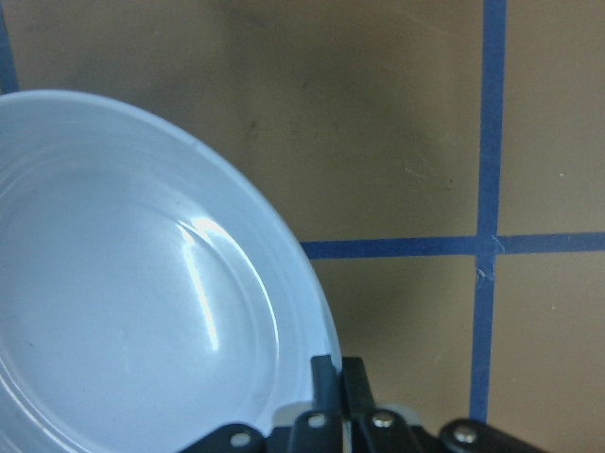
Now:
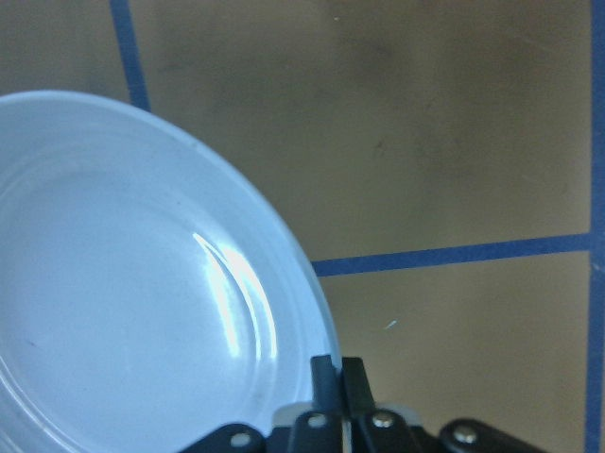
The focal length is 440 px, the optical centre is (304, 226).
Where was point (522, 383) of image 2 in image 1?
[404, 391]
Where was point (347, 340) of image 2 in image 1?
hidden
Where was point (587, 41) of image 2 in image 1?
[480, 21]
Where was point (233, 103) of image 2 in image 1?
[96, 68]
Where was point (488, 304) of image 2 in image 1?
[368, 304]
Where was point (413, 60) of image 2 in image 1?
[289, 33]
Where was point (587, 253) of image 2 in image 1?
[473, 258]
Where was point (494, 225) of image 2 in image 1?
[376, 220]
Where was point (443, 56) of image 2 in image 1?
[322, 29]
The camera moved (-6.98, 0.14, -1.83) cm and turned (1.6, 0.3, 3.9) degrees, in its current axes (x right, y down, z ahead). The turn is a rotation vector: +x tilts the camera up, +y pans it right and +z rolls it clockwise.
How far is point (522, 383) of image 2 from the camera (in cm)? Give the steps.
Same point in image 1: (404, 391)
Lens distortion: small
Corrected for the turn = (404, 391) rotated by (-1.6, -0.3, -3.9) degrees = (414, 398)
Parallax in x = 414 − 522 = -108 px
Pixels from centre = 414 − 304 = 110 px
Depth = (focal length × move right − pixels from centre × move ahead) / parallax = (440 × (-6.98) − 110 × (-1.83)) / (-108) = (-3071.2 − (-201.3)) / (-108) = -2869.9 / (-108) = 26.6 cm
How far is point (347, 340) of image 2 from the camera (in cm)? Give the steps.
Same point in image 1: hidden, so can't triangulate
Estimated depth ≈ 26.1 cm
